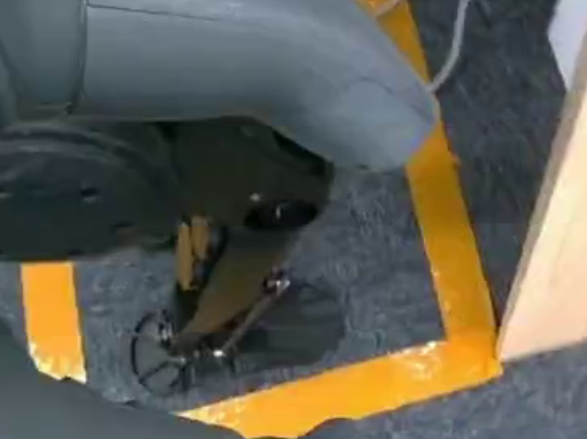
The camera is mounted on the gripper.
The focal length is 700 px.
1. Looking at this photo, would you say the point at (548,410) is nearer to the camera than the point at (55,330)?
Yes
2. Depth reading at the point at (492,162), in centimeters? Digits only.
85.2
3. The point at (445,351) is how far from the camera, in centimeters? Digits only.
75.2
